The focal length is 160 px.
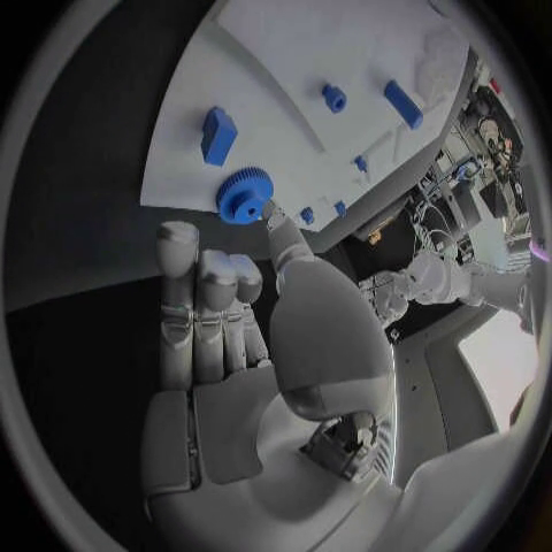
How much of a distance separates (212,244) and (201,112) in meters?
0.158

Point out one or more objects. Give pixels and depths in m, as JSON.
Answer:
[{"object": "gear", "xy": [244, 194], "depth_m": 0.131}]

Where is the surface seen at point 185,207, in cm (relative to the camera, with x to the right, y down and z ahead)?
(-8.0, -5.1, 12.6)

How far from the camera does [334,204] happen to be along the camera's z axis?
286 millimetres

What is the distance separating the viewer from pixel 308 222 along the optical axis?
25.1 cm

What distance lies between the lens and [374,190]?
0.332m

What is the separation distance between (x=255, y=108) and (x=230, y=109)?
0.69 inches

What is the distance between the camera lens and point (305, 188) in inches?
7.64

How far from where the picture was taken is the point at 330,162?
0.548 ft

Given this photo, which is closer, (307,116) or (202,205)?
(307,116)

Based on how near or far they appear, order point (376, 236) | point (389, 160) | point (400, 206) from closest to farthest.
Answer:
point (389, 160) < point (400, 206) < point (376, 236)

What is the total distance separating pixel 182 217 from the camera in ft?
0.464

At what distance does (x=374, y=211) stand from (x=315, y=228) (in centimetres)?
38.2

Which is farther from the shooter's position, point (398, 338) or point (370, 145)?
point (398, 338)

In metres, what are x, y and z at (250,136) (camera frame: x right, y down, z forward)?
(-0.016, -0.085, 0.099)

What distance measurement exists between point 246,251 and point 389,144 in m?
0.286

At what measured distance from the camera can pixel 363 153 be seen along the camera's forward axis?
0.556ft

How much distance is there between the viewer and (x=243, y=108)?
0.078 meters
